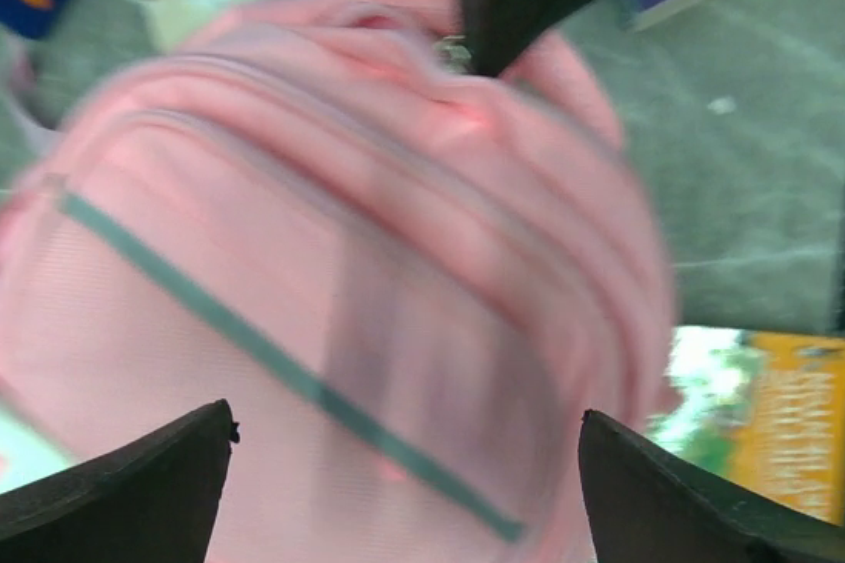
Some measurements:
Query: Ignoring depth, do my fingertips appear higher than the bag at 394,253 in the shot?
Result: no
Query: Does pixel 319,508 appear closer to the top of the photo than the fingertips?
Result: no
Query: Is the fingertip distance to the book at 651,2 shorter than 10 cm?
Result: no
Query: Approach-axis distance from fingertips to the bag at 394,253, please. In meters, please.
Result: 0.075
